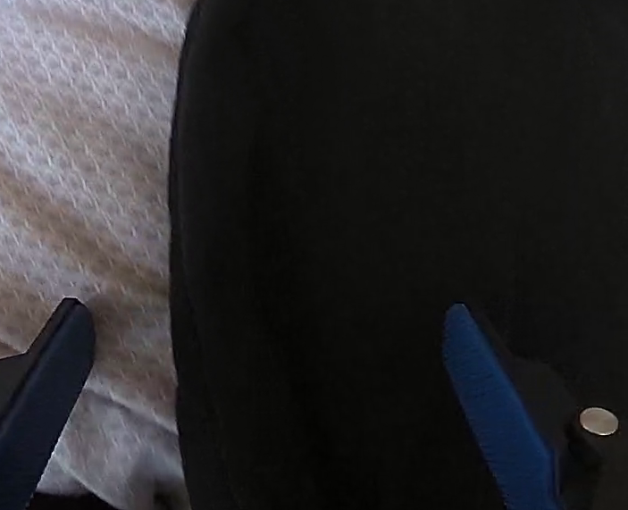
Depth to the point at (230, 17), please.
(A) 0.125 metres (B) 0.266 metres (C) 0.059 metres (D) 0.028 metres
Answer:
A
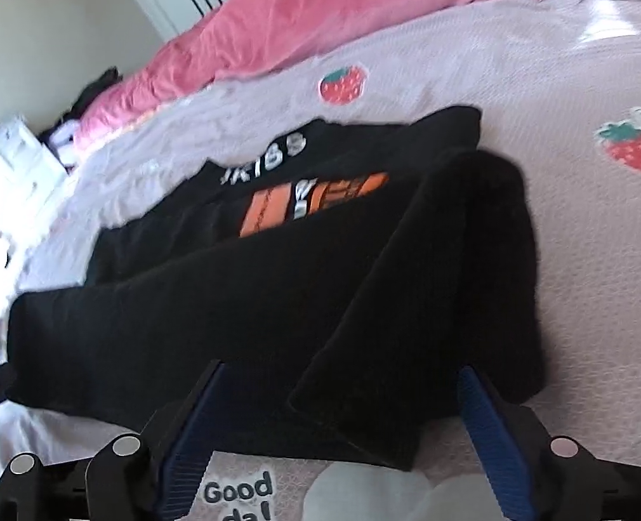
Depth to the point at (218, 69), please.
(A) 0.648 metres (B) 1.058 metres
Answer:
A
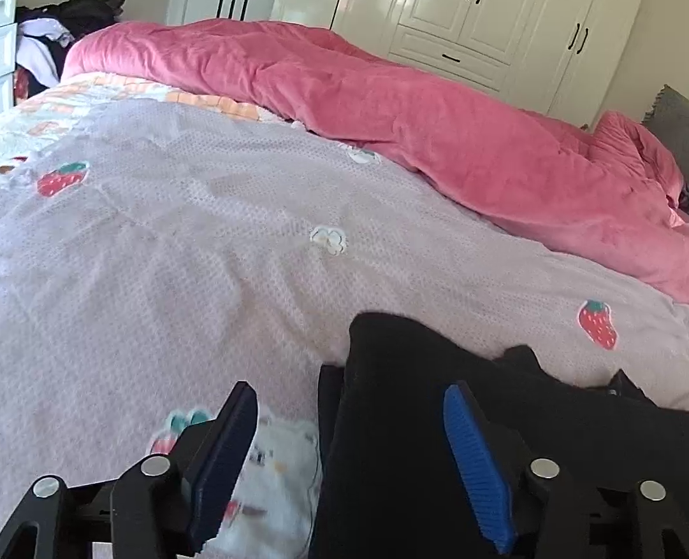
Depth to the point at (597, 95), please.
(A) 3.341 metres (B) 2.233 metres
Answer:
B
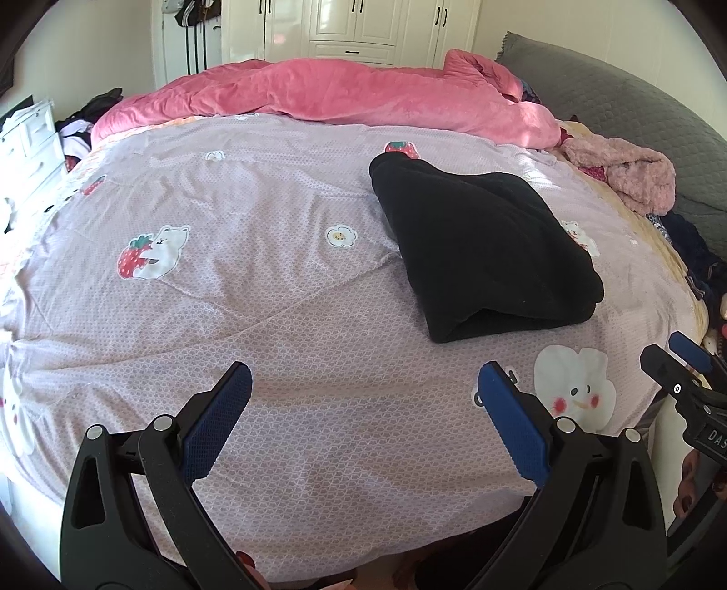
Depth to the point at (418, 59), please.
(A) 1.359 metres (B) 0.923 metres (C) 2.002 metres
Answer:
C
